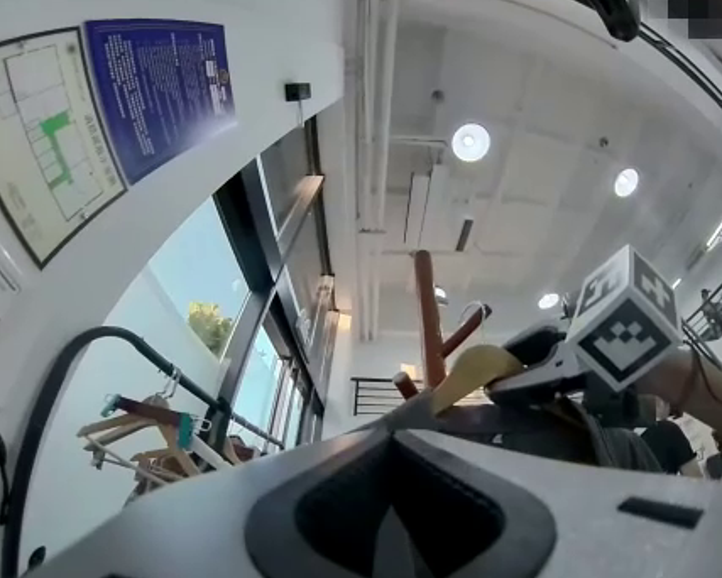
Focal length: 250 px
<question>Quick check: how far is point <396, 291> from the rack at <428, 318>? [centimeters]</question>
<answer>498.8 cm</answer>
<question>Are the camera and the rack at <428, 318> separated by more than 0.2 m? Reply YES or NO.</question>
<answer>YES</answer>
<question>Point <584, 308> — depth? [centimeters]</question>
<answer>15.8 cm</answer>
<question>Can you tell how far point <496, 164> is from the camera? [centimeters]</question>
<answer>351.4 cm</answer>
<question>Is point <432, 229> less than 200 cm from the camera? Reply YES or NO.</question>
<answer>NO</answer>
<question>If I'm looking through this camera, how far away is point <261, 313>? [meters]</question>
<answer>1.549 m</answer>
